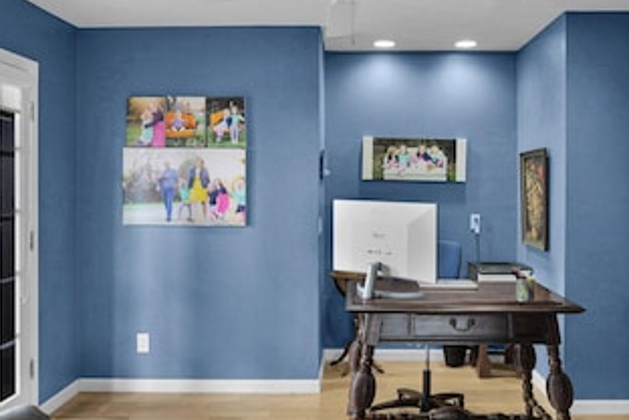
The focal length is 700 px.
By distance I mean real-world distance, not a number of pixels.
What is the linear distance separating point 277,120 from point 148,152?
891mm

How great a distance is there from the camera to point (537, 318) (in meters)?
3.21

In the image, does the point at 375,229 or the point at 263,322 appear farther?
the point at 263,322

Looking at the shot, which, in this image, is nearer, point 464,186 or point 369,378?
point 369,378

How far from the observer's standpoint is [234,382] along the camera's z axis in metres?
4.82

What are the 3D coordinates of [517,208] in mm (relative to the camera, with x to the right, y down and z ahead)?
(1665, -10, 5660)

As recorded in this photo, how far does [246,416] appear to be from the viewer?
435cm

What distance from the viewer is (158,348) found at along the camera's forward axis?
191 inches

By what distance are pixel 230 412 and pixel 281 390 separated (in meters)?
0.47

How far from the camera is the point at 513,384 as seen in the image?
4.93 metres

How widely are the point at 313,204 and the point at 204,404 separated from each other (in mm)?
1467

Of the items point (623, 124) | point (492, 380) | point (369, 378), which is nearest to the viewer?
point (369, 378)

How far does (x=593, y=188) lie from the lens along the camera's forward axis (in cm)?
426

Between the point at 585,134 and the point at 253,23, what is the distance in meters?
2.26

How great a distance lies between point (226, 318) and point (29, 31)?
2.17m

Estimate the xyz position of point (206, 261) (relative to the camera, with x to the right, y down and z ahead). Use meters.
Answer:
(-0.72, 0.34, 4.78)

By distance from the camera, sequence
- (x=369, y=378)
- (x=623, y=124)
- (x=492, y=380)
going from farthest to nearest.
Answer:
(x=492, y=380) > (x=623, y=124) > (x=369, y=378)

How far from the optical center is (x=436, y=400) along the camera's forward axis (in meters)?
4.09

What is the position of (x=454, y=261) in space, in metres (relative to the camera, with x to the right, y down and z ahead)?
(1.12, 0.41, 5.55)

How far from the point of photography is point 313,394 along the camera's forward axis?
4.76 meters

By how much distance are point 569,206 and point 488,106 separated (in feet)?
5.37

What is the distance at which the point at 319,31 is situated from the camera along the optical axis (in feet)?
15.6

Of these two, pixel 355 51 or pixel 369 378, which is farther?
pixel 355 51
